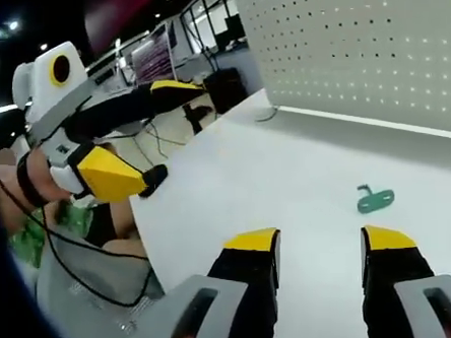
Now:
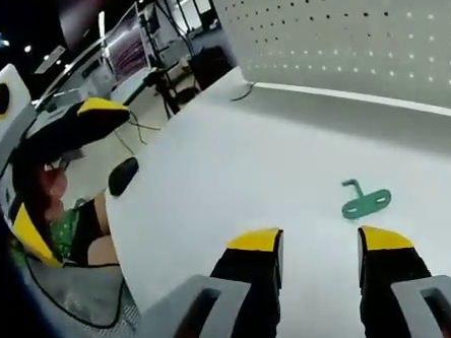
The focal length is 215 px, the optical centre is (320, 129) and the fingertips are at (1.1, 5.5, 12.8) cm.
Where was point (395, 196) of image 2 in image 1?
[399, 198]
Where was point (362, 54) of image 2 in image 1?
[373, 87]
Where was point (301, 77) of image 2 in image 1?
[321, 104]
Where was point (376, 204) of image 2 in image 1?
[383, 201]
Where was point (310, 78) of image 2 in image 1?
[329, 105]
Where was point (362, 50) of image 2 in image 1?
[373, 83]
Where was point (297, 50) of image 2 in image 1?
[319, 81]
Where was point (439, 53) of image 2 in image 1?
[436, 86]
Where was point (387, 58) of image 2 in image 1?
[393, 90]
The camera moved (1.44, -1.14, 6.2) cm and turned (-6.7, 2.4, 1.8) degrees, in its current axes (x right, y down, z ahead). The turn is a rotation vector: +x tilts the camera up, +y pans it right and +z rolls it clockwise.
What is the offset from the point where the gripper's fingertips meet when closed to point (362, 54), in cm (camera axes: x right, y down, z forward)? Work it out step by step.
In image 1: (373, 87)
Lens distortion: small
Without the rotation = (373, 87) rotated by (6.7, -2.4, -1.8) degrees = (363, 59)
Parallax in y = 59 - 54 = 5 px, too small to triangulate
Estimated depth ≈ 26.2 cm
Right of the camera ≈ 5.3 cm
Down from the camera ≈ -9.7 cm
Offset = (right, down, depth) - fingertips = (5.3, -9.7, 26.2) - (1.1, 5.5, 12.8) = (4.2, -15.2, 13.4) cm
Is that point where the fingertips would close? no
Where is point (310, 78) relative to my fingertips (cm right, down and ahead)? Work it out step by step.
In image 1: (329, 105)
Lens distortion: small
Without the rotation = (329, 105) rotated by (6.7, -2.4, -1.8) degrees = (319, 79)
Parallax in x = 319 - 310 = 9 px, too small to triangulate
Estimated depth ≈ 34.1 cm
Right of the camera ≈ -1.7 cm
Down from the camera ≈ -8.2 cm
Offset = (right, down, depth) - fingertips = (-1.7, -8.2, 34.1) - (1.1, 5.5, 12.8) = (-2.8, -13.7, 21.3) cm
Is that point where the fingertips would close? no
